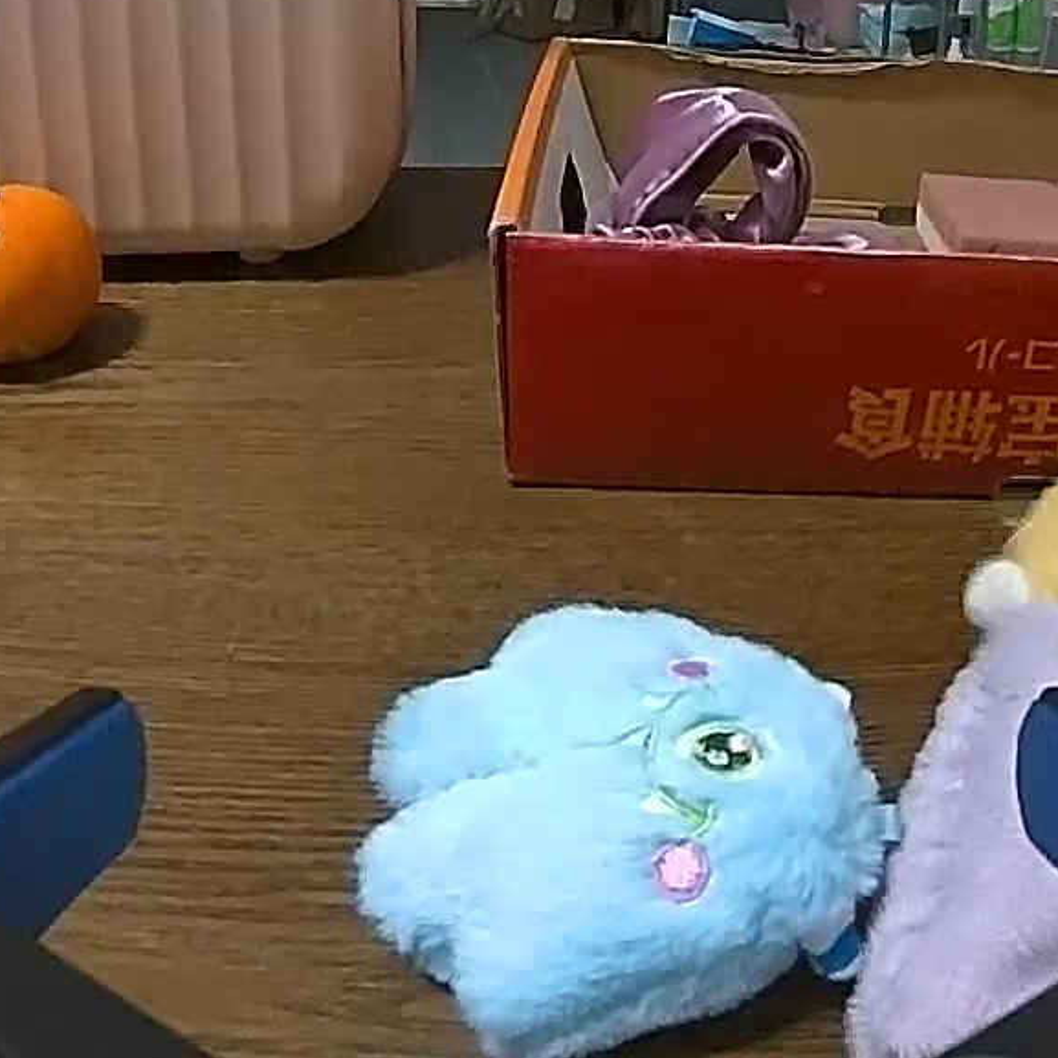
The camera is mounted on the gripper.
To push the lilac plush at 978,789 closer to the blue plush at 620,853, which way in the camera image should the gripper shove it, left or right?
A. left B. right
A. left
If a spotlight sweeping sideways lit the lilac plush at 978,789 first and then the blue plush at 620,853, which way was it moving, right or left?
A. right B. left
B. left
